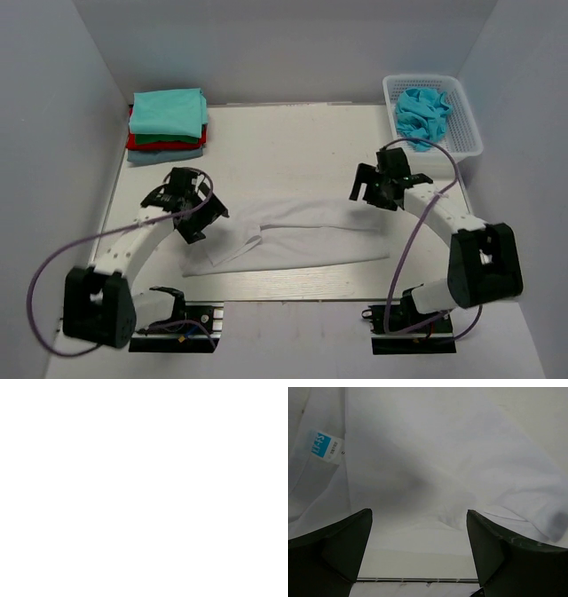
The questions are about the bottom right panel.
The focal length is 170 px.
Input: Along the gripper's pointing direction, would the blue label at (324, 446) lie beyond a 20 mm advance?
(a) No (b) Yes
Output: b
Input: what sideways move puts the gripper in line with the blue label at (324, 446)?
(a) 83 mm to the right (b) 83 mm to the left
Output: b
